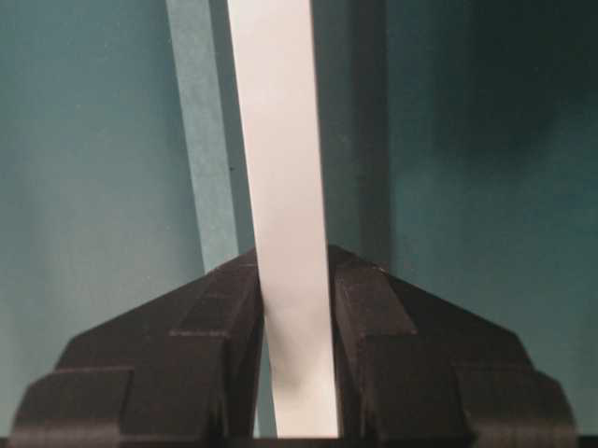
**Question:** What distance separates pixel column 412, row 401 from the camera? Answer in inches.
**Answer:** 2.9 inches.

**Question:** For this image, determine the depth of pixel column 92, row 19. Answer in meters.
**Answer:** 0.169 meters.

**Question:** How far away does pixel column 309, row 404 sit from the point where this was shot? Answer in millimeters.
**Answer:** 139 millimeters.

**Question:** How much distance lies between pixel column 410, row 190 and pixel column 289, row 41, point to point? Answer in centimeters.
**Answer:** 8.7 centimeters.

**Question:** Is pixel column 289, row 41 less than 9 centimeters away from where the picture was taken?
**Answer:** No.

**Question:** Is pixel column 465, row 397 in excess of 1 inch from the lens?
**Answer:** Yes.

